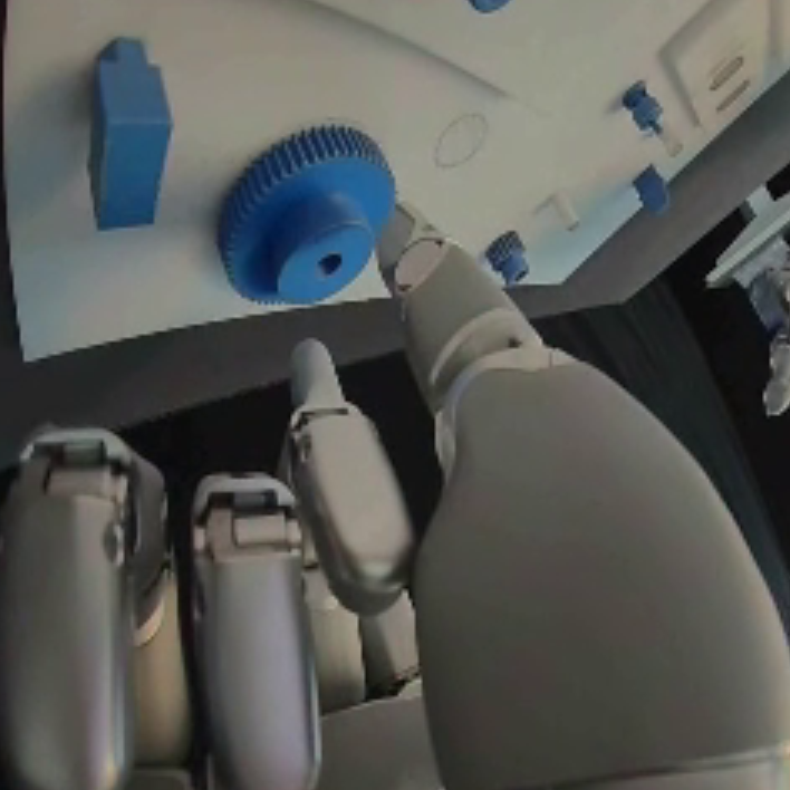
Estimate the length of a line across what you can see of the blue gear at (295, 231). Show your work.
Actual size ≈ 5.2 cm
Endpoints: (262, 300), (347, 129)
Apparent size = √((347 - 262)² + (300 - 129)²) = 191 px
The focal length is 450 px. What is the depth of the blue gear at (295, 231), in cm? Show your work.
Distance = focal length × actual size / apparent size = 450 × 5.2 / 191 = 12.3 cm
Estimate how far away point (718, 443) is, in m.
2.100
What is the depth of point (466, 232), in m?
0.223
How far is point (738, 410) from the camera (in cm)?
249.5
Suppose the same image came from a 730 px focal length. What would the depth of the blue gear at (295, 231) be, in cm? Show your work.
Distance = focal length × actual size / apparent size = 730 × 5.2 / 191 = 19.9 cm
